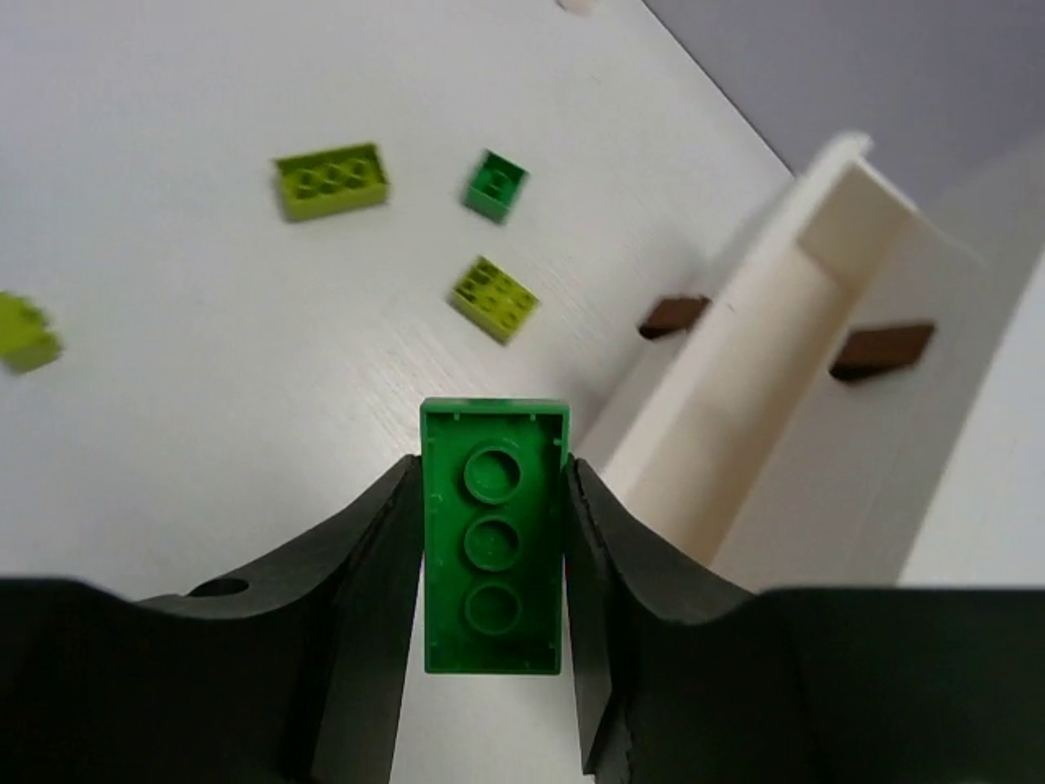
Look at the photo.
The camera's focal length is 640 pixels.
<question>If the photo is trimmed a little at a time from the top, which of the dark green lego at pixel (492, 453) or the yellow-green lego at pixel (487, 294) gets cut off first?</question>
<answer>The yellow-green lego</answer>
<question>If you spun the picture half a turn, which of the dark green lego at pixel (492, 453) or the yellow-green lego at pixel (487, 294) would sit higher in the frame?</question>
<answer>The dark green lego</answer>
